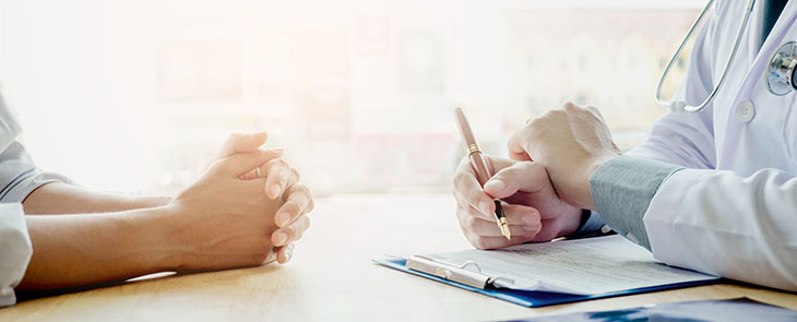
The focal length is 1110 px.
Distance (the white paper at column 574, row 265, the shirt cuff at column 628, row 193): 9 cm.
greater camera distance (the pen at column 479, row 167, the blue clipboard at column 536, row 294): The pen.
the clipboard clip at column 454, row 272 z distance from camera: 98 cm.
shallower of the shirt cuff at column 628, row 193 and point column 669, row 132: The shirt cuff at column 628, row 193.
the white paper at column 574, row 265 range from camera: 102 cm.
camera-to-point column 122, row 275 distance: 102 cm.
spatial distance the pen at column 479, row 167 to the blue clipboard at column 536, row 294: 30 cm.
